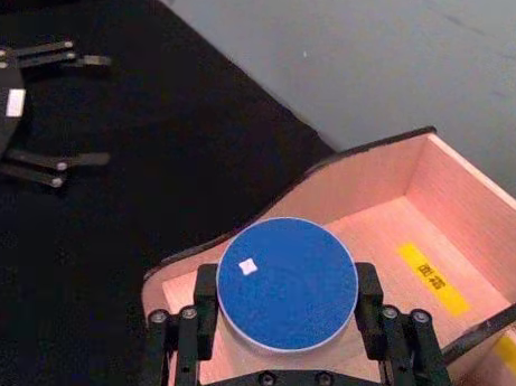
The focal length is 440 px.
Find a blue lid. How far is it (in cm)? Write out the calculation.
Location: (285, 282)
Endpoints: (216, 284), (357, 284)
Apparent size = 357 − 216 = 141 px
Real size ≈ 4.7 cm
Depth = focal length × real size ÷ apparent size = 440 × 4.7 ÷ 141 = 14.7 cm
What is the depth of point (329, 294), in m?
0.145
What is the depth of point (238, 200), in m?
0.409
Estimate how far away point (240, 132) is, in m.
0.489
